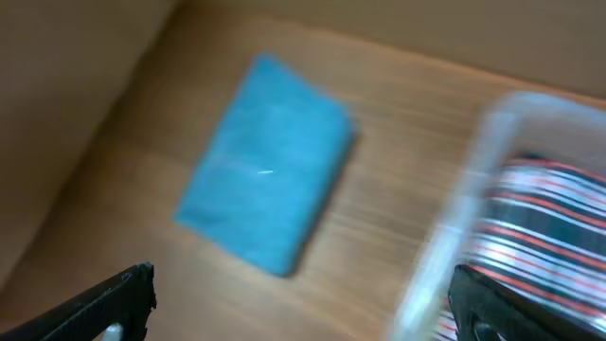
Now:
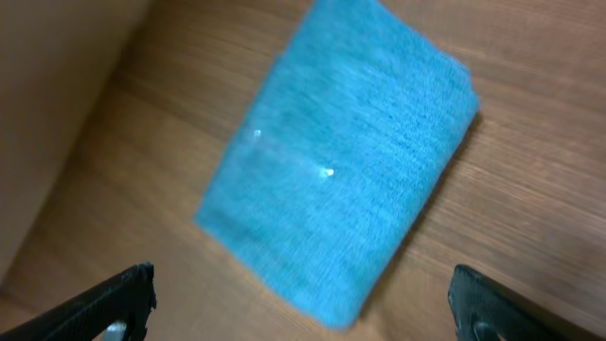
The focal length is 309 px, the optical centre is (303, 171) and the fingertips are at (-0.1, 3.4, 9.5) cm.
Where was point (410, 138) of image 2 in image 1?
[314, 147]
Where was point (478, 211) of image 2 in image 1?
[364, 192]
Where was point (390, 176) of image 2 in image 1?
[306, 170]
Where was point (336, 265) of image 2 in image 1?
[276, 231]
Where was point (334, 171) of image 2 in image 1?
[271, 171]
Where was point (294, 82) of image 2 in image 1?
[239, 118]
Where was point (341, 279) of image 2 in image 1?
[280, 241]
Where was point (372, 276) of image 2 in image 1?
[300, 235]
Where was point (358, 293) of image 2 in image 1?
[293, 248]
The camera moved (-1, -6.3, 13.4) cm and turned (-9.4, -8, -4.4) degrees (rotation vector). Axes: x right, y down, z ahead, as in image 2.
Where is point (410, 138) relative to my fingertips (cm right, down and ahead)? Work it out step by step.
Same point in image 1: (314, 147)
Lens distortion: small
With the camera's turn undone = (314, 147) rotated by (9.4, 8, 4.4) degrees = (363, 97)
Parallax in x = 363 - 410 = -47 px
Pixels from centre = 363 - 303 = 60 px
Depth = (focal length × move right - pixels from centre × move ahead) / parallax = (309 × (-1) - 60 × 13.4) / (-47) = (-309 - 804) / (-47) = -1113 / (-47) = 23.7 cm
Right of the camera = (x - centre x) × depth / focal length = (410 - 303) × 23.7 / 309 = 8.2 cm
Down from the camera = (y - centre y) × depth / focal length = (138 - 171) × 23.7 / 309 = -2.5 cm
From the fingertips = (right, down, depth) - fingertips = (8.2, -2.5, 23.7) - (-0.1, 3.4, 9.5) = (8.3, -5.9, 14.2) cm
If I closed now, would that point be between the fingertips? no
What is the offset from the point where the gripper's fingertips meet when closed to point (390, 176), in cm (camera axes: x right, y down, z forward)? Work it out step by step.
Same point in image 1: (306, 170)
Lens distortion: small
With the camera's turn undone = (306, 170) rotated by (9.4, 8, 4.4) degrees = (352, 120)
Parallax in y = 120 - 176 = -56 px
Pixels from centre = 120 - 171 = -51 px
Depth = (focal length × move down - pixels from centre × move ahead) / parallax = (309 × (-6.3) - (-51) × 13.4) / (-56) = (-1946.7 - (-683.4)) / (-56) = -1263.3 / (-56) = 22.6 cm
Right of the camera = (x - centre x) × depth / focal length = (390 - 303) × 22.6 / 309 = 6.4 cm
Down from the camera = (y - centre y) × depth / focal length = (176 - 171) × 22.6 / 309 = 0.4 cm
From the fingertips = (right, down, depth) - fingertips = (6.4, 0.4, 22.6) - (-0.1, 3.4, 9.5) = (6.5, -3.0, 13.1) cm
If I closed now, would that point be between the fingertips? no
